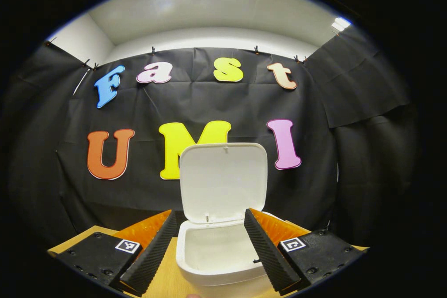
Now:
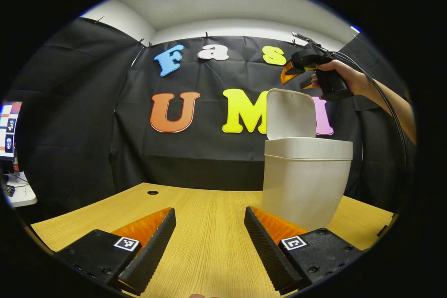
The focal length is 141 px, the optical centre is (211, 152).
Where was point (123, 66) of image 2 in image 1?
[66, 95]
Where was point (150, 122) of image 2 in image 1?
[88, 166]
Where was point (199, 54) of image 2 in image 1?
[139, 76]
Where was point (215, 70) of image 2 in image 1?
[152, 98]
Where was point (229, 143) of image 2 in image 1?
[169, 191]
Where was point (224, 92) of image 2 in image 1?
[160, 129]
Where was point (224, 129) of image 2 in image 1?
[162, 175]
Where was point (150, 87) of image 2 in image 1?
[87, 122]
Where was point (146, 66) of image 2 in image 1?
[86, 95]
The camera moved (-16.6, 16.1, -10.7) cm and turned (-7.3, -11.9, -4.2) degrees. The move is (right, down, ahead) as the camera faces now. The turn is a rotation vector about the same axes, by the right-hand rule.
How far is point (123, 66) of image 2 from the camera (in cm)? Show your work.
Match in image 1: (66, 95)
Lens distortion: too large to triangulate
Depth ≈ 65.6 cm
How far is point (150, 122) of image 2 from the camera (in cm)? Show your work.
Match in image 1: (88, 166)
Lens distortion: too large to triangulate
Depth ≈ 74.7 cm
